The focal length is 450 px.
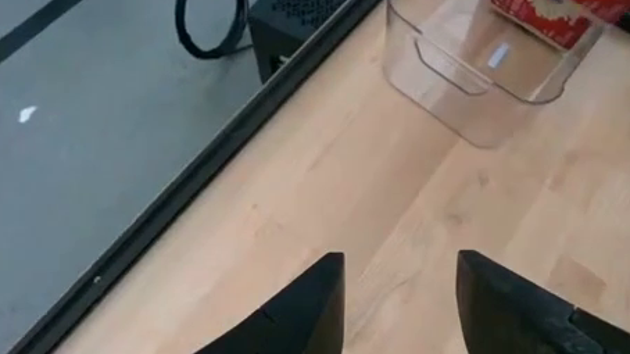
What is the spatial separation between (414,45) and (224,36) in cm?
116.2

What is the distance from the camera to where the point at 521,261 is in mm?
391

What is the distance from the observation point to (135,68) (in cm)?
147.4

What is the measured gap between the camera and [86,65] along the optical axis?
1479 mm

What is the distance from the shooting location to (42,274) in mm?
1237

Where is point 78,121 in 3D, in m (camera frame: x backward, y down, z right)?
(-1.406, -0.163, -0.694)

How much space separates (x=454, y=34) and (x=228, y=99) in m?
1.039

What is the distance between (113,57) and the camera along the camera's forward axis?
1490 millimetres

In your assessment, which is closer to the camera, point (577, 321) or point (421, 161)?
point (577, 321)

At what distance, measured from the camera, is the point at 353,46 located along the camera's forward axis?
47.5 cm

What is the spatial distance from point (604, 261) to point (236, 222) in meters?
0.341

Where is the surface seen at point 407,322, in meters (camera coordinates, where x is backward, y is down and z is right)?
(-0.374, 0.124, 0.079)

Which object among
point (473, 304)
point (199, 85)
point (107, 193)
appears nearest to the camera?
point (473, 304)

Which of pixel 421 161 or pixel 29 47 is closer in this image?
pixel 421 161

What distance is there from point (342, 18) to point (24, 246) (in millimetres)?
1180

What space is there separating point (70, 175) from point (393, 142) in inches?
46.67

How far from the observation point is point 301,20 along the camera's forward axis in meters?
0.838

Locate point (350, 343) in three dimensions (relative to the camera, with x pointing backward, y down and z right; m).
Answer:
(-0.369, 0.139, 0.030)

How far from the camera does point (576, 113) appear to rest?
1.459 feet

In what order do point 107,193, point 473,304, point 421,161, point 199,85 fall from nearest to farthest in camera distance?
point 473,304 < point 421,161 < point 107,193 < point 199,85

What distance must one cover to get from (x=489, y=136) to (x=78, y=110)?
1.327 metres

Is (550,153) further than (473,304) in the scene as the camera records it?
Yes

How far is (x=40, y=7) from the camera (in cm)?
155.8
